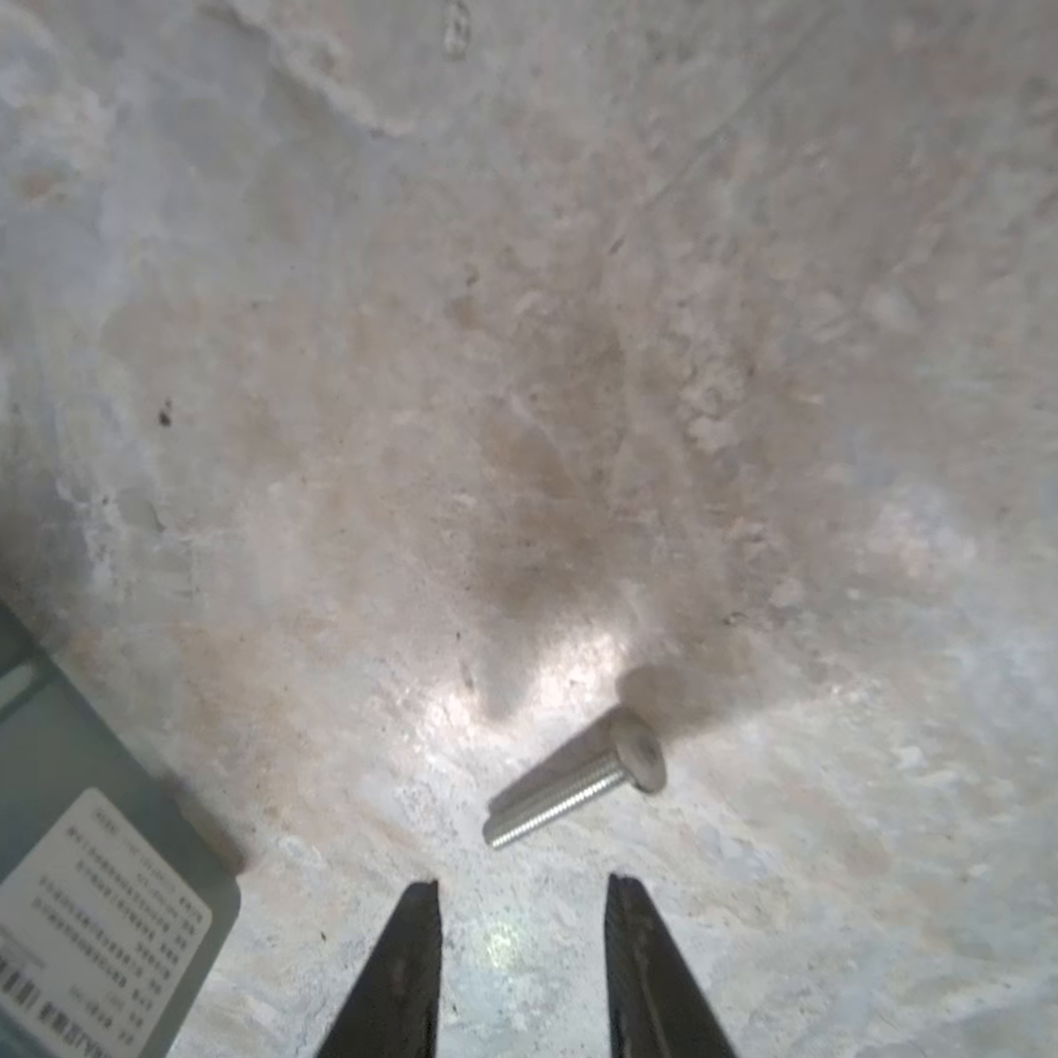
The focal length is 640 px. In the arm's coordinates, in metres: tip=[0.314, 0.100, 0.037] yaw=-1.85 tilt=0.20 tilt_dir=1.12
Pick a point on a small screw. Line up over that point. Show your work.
Small screw: pixel (575, 782)
Spot straight below the gripper: (537, 814)
Offset right in the picture ≈ 0.006 m
Offset up in the picture ≈ 0.007 m
Picture right, in the arm's axes = (cos(yaw), sin(yaw)) = (cos(-1.85), sin(-1.85)) = (-0.276, -0.961)
Picture up, in the arm's axes = (-sin(yaw), cos(yaw)) = (0.961, -0.276)
Move = offset right * picture right + offset up * picture up = 0.006 * (-0.276, -0.961) + 0.007 * (0.961, -0.276) = (0.005, -0.008) m
Goal = tip + move = (0.314, 0.100) + (0.005, -0.008) = (0.319, 0.092) m
Length of the move = sqrt(0.005^2 + (-0.008)^2) = 0.009 m
Lined up before the move (within 0.02 m)? 0.009 < 0.02, so yes
